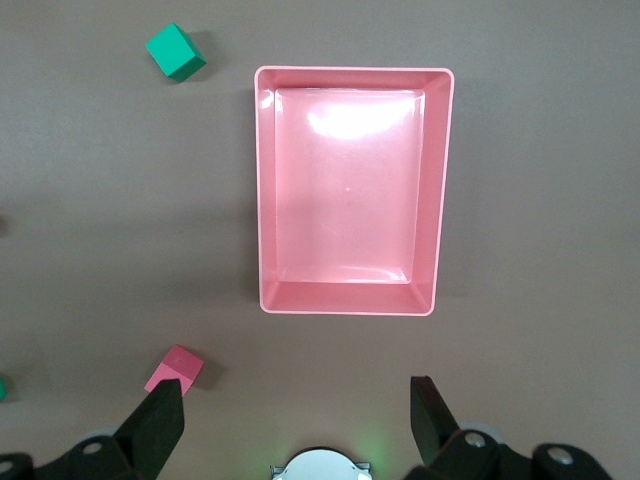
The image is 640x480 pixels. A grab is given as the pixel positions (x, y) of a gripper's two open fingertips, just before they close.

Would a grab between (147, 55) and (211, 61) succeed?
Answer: Yes

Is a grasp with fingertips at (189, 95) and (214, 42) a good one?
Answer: No

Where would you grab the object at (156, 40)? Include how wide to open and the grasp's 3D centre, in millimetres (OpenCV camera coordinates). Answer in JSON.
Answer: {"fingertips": [[159, 69], [199, 39]], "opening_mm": 71, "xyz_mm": [-198, -259, 532]}

